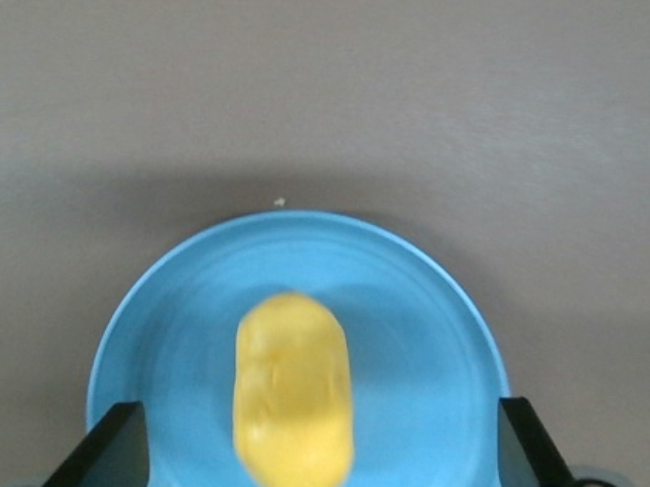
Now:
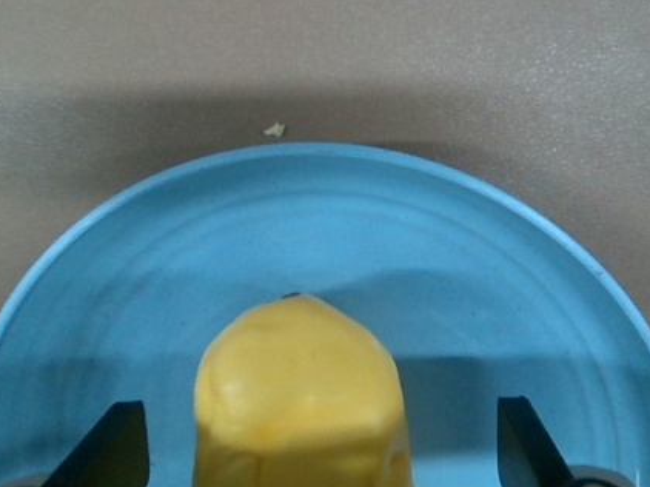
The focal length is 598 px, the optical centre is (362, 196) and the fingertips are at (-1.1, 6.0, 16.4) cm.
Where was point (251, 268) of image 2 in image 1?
[264, 280]
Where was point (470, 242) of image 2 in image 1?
[390, 269]
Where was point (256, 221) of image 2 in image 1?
[267, 253]
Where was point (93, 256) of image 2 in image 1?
[173, 271]
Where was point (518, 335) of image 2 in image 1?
[414, 318]
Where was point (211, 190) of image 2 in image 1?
[241, 236]
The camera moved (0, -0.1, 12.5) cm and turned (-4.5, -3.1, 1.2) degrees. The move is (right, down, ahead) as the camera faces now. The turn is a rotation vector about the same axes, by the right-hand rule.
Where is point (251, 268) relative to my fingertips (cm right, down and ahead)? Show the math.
Match in image 1: (264, 280)
Lens distortion: small
With the camera's turn undone = (264, 280) rotated by (4.5, 3.1, -1.2) degrees = (299, 234)
Parallax in x = 299 - 251 = 48 px
Pixels from centre = 299 - 362 = -63 px
Depth = (focal length × move right - pixels from centre × move ahead) / parallax = (598 × 0 - (-63) × 12.5) / 48 = (0 - (-787.5)) / 48 = 787.5 / 48 = 16.4 cm
Right of the camera = (x - centre x) × depth / focal length = (251 - 362) × 16.4 / 598 = -3.0 cm
Down from the camera = (y - centre y) × depth / focal length = (268 - 196) × 16.4 / 598 = 2.0 cm
Offset = (right, down, depth) - fingertips = (-3.0, 2.0, 16.4) - (-1.1, 6.0, 16.4) = (-1.9, -4.0, 0.0) cm
Is that point where the fingertips would close? no
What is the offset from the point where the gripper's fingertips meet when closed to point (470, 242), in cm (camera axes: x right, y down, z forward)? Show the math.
Match in image 1: (390, 269)
Lens distortion: small
With the camera's turn undone = (390, 269) rotated by (4.5, 3.1, -1.2) degrees = (423, 221)
Parallax in x = 423 - 470 = -47 px
Pixels from centre = 423 - 362 = 61 px
Depth = (focal length × move right - pixels from centre × move ahead) / parallax = (598 × 0 - 61 × 12.5) / (-47) = (0 - 762.5) / (-47) = -762.5 / (-47) = 16.2 cm
Right of the camera = (x - centre x) × depth / focal length = (470 - 362) × 16.2 / 598 = 2.9 cm
Down from the camera = (y - centre y) × depth / focal length = (242 - 196) × 16.2 / 598 = 1.2 cm
Offset = (right, down, depth) - fingertips = (2.9, 1.2, 16.2) - (-1.1, 6.0, 16.4) = (4.0, -4.8, -0.2) cm
Is that point where the fingertips would close? no
